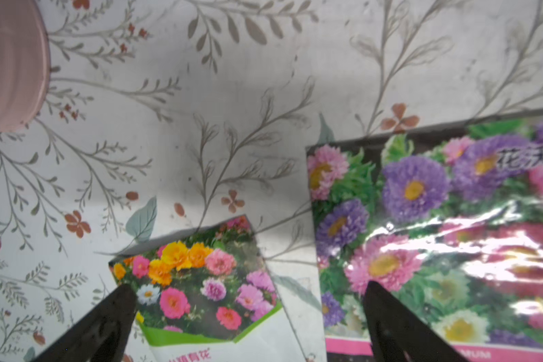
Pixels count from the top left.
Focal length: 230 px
[request] Distance from the jaw tips to the pink bloom at column 328, row 164 along the approach axis?
[reply] 3.7 centimetres
[request] For the fingers to point straight at the pink bloom at column 328, row 164, how much horizontal and vertical travel is needed?
[reply] Right by 4.0 centimetres, up by 3.8 centimetres
[request] For alignment with the hollyhock packet at column 212, row 320, would you move the gripper left or right?
[reply] Left
